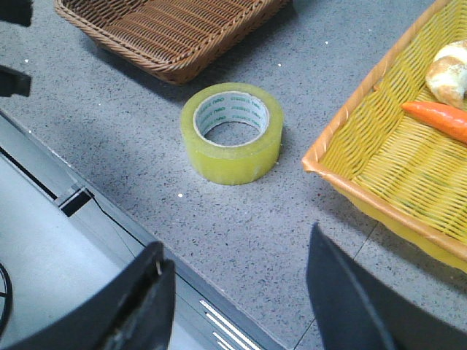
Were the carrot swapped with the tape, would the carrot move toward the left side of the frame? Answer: yes
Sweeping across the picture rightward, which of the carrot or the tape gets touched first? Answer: the tape
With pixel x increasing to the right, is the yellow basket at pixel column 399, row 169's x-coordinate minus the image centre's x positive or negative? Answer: positive
